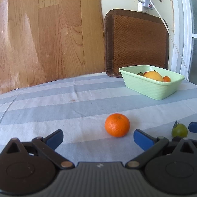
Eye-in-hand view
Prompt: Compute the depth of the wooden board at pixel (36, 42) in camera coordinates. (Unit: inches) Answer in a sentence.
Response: It's 15in away.

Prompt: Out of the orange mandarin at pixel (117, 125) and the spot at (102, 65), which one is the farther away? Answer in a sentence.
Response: It's the spot at (102, 65).

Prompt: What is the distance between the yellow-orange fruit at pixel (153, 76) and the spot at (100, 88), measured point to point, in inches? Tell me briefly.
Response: Estimated: 6in.

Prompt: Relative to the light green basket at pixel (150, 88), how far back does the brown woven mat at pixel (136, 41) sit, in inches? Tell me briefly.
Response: Around 8in deeper.

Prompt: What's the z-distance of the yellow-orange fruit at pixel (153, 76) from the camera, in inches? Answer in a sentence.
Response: It's about 10in away.

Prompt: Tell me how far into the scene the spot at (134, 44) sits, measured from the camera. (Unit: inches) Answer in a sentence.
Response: The spot at (134, 44) sits about 18in away.

